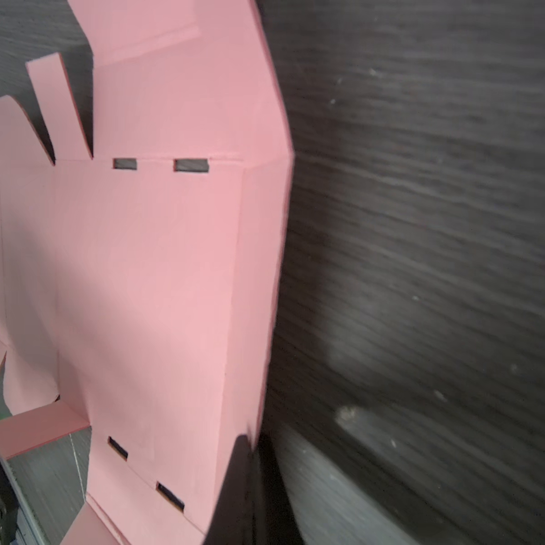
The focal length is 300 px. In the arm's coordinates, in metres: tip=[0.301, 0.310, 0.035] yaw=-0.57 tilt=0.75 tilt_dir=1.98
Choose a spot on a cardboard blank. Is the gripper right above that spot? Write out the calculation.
Cardboard blank: pixel (134, 260)
Where the gripper would land: (279, 424)
Gap right in the image ≈ -0.061 m
Gap up in the image ≈ 0.054 m
Image right, in the arm's axes = (cos(yaw), sin(yaw)) = (cos(-0.57), sin(-0.57)) = (0.842, -0.540)
Image up, in the arm's axes = (-sin(yaw), cos(yaw)) = (0.540, 0.842)
Move = gap right * image right + gap up * image up = -0.061 * (0.842, -0.540) + 0.054 * (0.540, 0.842) = (-0.022, 0.078) m
Target = tip + move = (0.301, 0.310) + (-0.022, 0.078) = (0.279, 0.388) m
Length of the move = sqrt((-0.022)^2 + 0.078^2) = 0.081 m
Lined up (within 0.02 m)? 0.081 >= 0.02, so no
